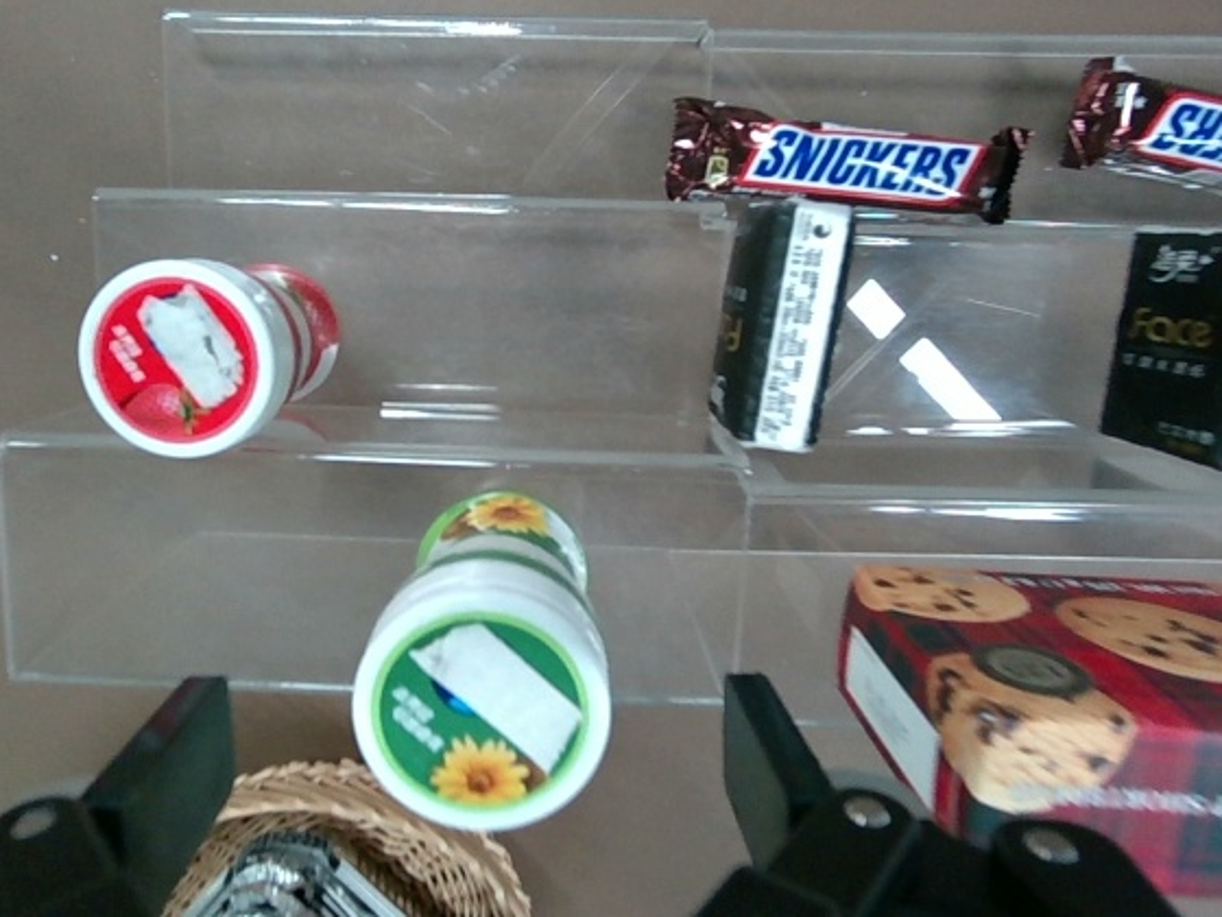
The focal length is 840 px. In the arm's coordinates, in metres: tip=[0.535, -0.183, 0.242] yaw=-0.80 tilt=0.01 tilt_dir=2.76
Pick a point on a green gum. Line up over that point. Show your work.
Green gum: pixel (487, 680)
Going straight down, the gripper lands at: (488, 641)
Gap right in the image ≈ 0.000 m
Gap up in the image ≈ -0.008 m
Image right, in the arm's axes = (cos(yaw), sin(yaw)) = (cos(-0.80), sin(-0.80)) = (0.697, -0.717)
Image up, in the arm's axes = (-sin(yaw), cos(yaw)) = (0.717, 0.697)
Move = gap right · image right + gap up · image up = 0.000 · (0.697, -0.717) + (-0.008) · (0.717, 0.697) = (-0.006, -0.006) m
Goal = tip + move = (0.535, -0.183) + (-0.006, -0.006) = (0.529, -0.189) m
Distance to move = √((-0.006)² + (-0.006)²) = 0.008 m
Lined up to begin with (within 0.02 m)? 0.008 < 0.02, so yes
